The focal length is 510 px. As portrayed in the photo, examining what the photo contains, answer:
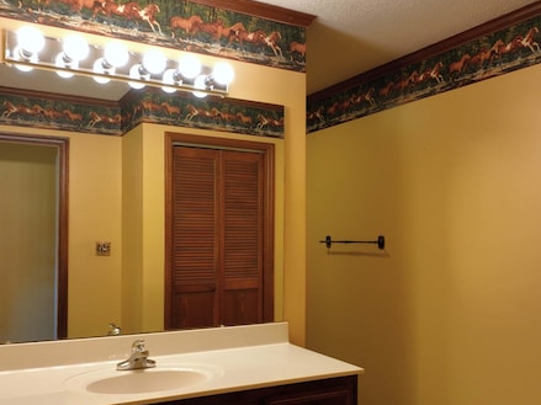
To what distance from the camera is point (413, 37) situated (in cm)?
296

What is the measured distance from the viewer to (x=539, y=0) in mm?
2486

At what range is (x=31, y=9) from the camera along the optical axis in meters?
2.14

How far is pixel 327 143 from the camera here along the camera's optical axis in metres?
4.01

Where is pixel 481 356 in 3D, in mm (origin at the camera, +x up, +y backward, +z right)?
(-839, -2689, 1148)

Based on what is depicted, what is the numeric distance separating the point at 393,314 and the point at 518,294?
921 mm

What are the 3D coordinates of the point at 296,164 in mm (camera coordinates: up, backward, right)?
(196, -2664, 136)

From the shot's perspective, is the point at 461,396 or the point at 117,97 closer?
the point at 117,97

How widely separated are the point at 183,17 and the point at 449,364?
2347mm

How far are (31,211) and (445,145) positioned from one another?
2215 millimetres

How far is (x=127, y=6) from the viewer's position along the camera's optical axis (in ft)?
7.61

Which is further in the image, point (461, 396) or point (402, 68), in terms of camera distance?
point (402, 68)

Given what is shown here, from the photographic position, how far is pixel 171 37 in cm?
241

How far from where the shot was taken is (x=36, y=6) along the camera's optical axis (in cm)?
214

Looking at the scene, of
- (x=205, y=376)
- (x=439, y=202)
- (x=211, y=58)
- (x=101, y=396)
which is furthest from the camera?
(x=439, y=202)

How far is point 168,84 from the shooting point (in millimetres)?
2343

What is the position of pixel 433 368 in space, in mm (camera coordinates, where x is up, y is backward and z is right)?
(-1003, -2980, 981)

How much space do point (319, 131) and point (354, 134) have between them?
443 mm

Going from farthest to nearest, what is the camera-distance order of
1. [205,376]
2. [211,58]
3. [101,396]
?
[211,58], [205,376], [101,396]

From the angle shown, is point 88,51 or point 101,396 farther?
point 88,51

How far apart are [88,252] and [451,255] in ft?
6.44

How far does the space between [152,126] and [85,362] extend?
3.49 ft

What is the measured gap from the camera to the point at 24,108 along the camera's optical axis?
2.11 m
